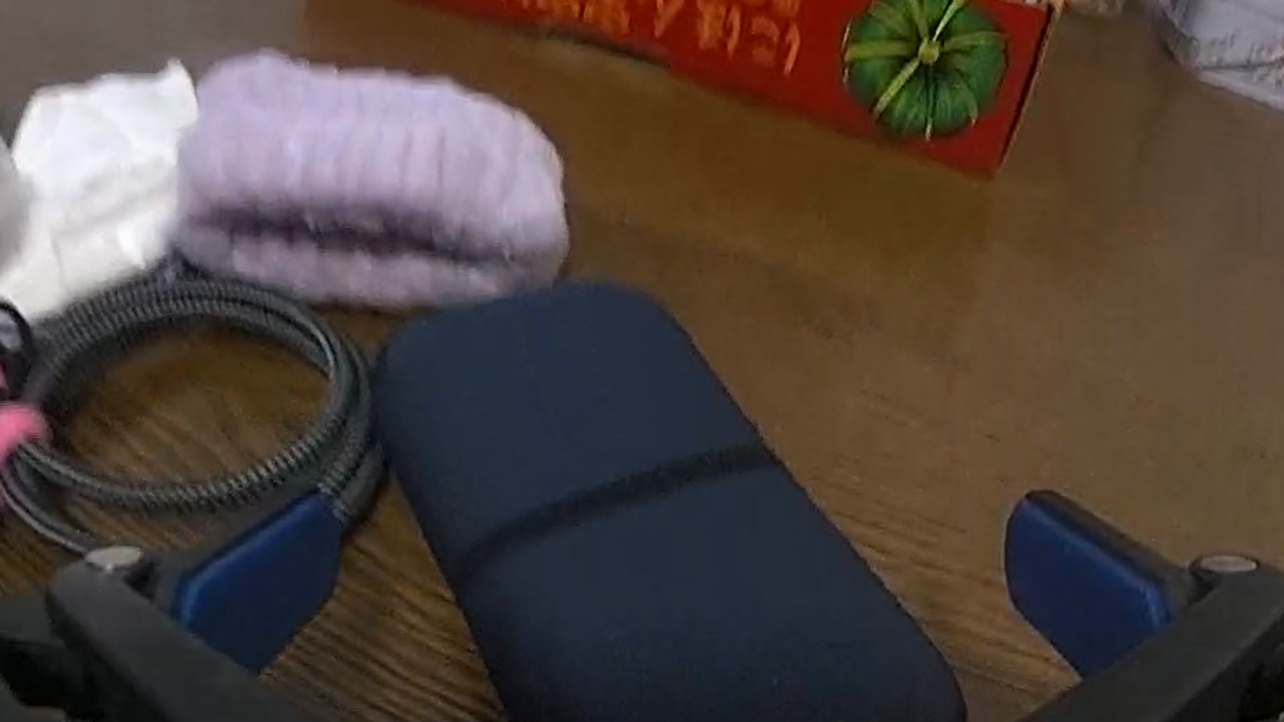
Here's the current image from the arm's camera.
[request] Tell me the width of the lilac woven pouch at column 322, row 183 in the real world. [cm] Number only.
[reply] 5.8
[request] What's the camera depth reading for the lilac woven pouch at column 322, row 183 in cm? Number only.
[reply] 22.7
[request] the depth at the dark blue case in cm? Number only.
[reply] 16.2
